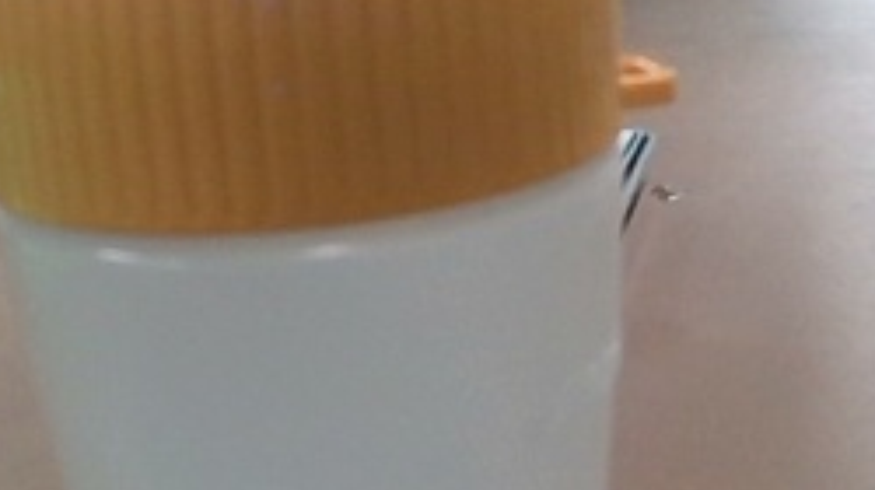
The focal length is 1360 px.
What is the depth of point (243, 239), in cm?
8.9
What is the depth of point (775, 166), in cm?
61.6
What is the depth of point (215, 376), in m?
0.093
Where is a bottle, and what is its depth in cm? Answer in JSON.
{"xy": [295, 103], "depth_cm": 8.6}
